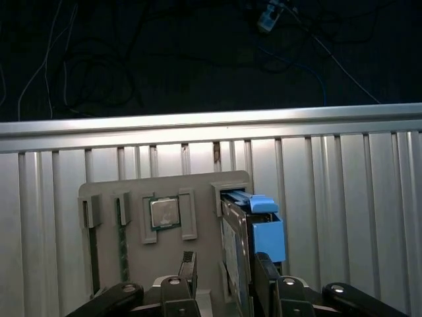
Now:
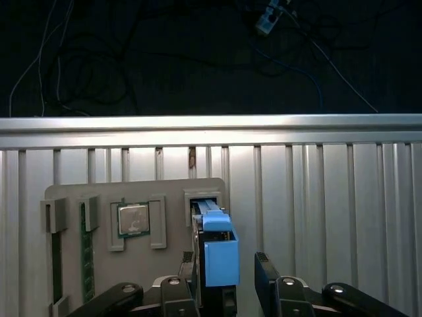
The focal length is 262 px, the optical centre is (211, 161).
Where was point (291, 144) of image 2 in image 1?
[309, 136]
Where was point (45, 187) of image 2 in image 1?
[79, 185]
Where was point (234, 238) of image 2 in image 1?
[278, 219]
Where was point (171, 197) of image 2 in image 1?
[199, 191]
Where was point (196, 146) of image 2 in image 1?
[219, 141]
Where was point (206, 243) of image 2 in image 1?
[254, 224]
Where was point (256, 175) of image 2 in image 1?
[278, 166]
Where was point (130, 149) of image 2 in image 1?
[158, 146]
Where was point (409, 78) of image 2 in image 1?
[411, 69]
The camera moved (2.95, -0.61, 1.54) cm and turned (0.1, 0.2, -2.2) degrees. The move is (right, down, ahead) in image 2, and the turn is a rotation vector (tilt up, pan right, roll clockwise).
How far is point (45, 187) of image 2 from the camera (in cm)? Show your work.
In image 1: (79, 185)
Lens distortion: small
Corrected for the turn = (79, 185) rotated by (-0.1, -0.2, 2.2) degrees = (77, 180)
Shift in x = 77 - 45 = 32 px
Pixels from centre = 77 - 211 = -134 px
Depth = (focal length · move right - pixels from centre · move ahead) / shift = (262 · 2.95 - (-134) · 1.54) / 32 = (772.9 - (-206.36)) / 32 = 979.26 / 32 = 30.6 cm
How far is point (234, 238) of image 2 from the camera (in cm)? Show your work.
In image 1: (278, 219)
Lens distortion: small
Corrected for the turn = (278, 219) rotated by (-0.1, -0.2, 2.2) degrees = (275, 222)
Shift in x = 275 - 234 = 41 px
Pixels from centre = 275 - 211 = 64 px
Depth = (focal length · move right - pixels from centre · move ahead) / shift = (262 · 2.95 - 64 · 1.54) / 41 = (772.9 - 98.56) / 41 = 674.34 / 41 = 16.4 cm
